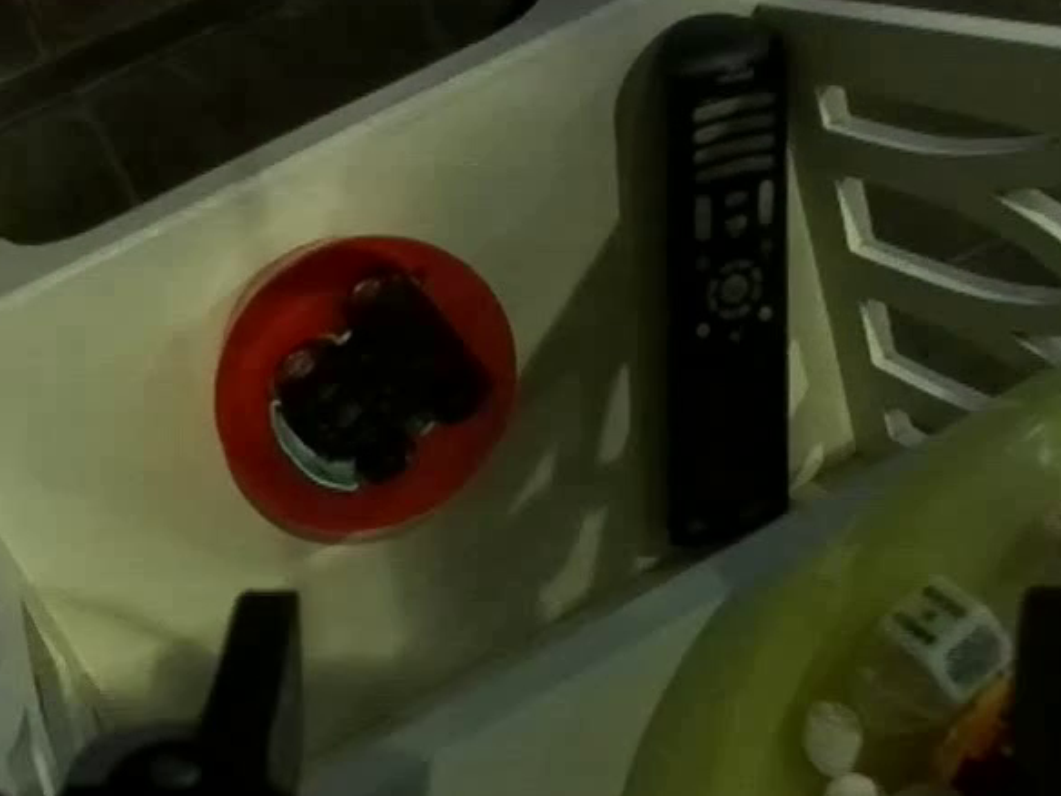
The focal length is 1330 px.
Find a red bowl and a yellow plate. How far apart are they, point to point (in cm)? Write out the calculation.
Red bowl: pixel (435, 475), depth ≈ 51.9 cm
Yellow plate: pixel (769, 695), depth ≈ 25.0 cm
Offset across the image ≈ 7.1 cm
Depth offset = 51.9 − 25.0 = 26.9 cm
Total distance = √(offset across the image² + depth offset²) = √(7.1² + 26.9²) = 27.8 cm
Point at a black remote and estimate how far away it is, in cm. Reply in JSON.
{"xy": [731, 291], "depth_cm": 55.1}
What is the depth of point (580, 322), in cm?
55.9
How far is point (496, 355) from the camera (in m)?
0.51
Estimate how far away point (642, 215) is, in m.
0.55
